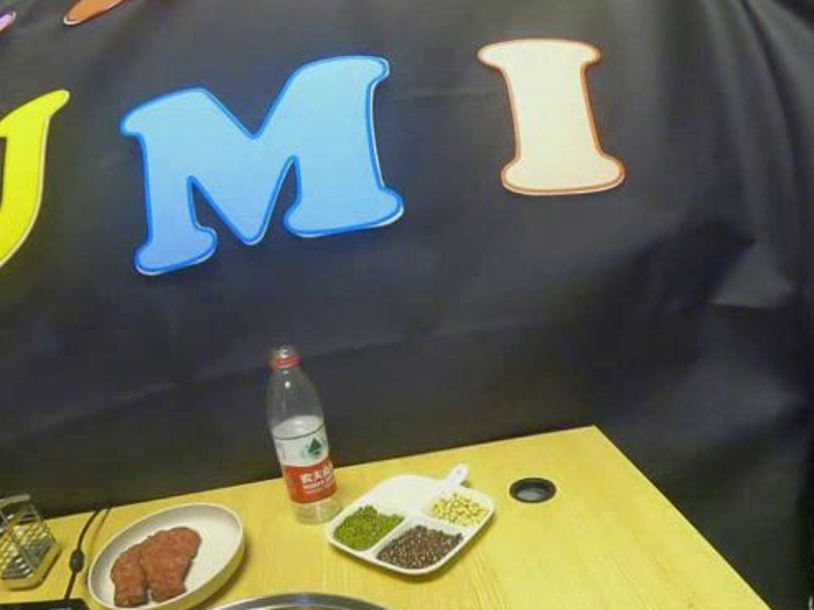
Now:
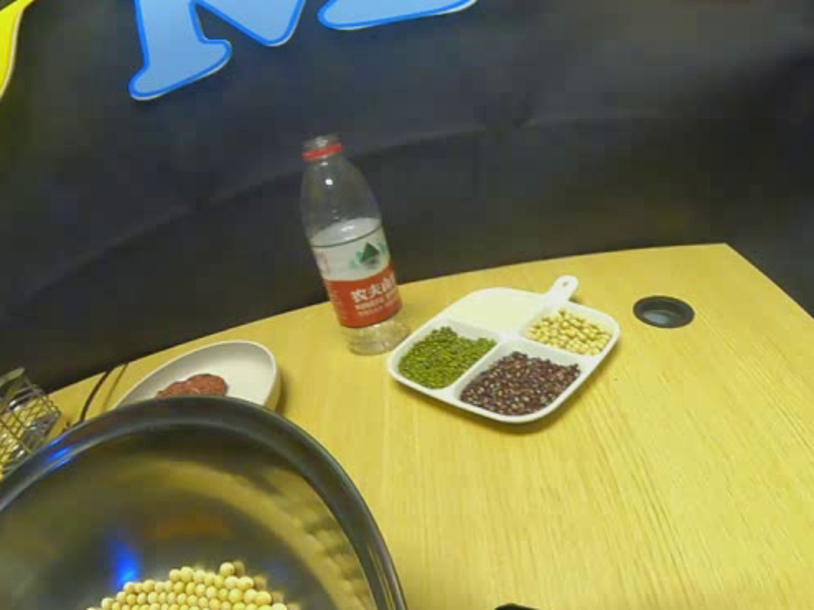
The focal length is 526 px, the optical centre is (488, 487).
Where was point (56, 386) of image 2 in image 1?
[53, 515]
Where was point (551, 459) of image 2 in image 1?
[439, 599]
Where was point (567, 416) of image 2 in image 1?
[452, 569]
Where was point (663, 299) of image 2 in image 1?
[534, 480]
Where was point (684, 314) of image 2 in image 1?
[549, 490]
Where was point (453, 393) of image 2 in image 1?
[372, 554]
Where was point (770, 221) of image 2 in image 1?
[630, 398]
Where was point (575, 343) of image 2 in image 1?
[462, 518]
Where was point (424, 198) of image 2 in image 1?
[356, 396]
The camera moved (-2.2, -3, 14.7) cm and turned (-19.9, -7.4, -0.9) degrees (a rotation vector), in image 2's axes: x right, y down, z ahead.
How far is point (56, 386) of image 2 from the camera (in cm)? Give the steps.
Match in image 1: (53, 515)
Lens distortion: too large to triangulate
Depth ≈ 52.6 cm
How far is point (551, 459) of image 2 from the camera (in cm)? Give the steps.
Match in image 1: (439, 599)
Lens distortion: too large to triangulate
Depth ≈ 33.1 cm
